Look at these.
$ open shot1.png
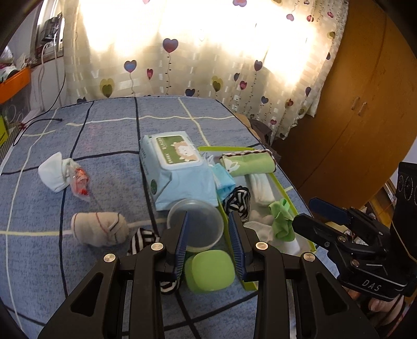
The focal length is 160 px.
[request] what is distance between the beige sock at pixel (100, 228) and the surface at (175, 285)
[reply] Approximately 114 millimetres.
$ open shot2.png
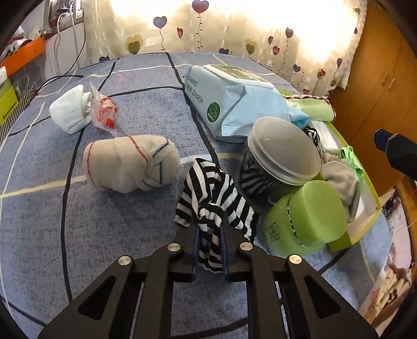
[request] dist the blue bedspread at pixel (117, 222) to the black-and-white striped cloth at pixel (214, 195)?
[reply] Around 84 millimetres.
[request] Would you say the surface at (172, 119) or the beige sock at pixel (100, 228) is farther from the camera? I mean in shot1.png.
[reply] That's the surface at (172, 119).
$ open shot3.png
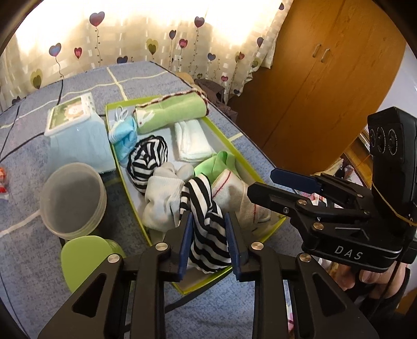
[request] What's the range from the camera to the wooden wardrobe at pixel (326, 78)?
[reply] 533 millimetres or so.
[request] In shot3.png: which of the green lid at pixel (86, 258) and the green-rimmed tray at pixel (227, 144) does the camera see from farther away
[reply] The more distant is the green-rimmed tray.
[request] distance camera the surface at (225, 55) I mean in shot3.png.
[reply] About 690 millimetres.
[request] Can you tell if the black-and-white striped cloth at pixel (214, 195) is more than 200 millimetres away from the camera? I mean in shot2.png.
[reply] no
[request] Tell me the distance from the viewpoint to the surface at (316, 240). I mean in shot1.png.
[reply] It's about 102 millimetres away.
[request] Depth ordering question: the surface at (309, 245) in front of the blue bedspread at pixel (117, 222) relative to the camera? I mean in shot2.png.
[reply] yes
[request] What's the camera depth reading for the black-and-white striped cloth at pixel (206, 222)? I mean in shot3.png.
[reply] It's 124 millimetres away.
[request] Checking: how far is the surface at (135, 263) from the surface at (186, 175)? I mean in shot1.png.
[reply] Estimated: 164 millimetres.
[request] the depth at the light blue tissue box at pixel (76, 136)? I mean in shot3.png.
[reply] It's 124 millimetres away.
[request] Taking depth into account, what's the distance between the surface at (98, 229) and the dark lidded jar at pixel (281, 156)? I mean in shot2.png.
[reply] It's about 158 millimetres.
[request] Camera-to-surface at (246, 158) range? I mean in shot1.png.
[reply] That's 326 millimetres.
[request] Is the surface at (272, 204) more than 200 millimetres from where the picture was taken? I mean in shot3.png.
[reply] no
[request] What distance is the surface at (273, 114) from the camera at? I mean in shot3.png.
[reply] Somewhere near 869 millimetres.
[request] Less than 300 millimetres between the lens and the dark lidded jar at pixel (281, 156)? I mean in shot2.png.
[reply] yes
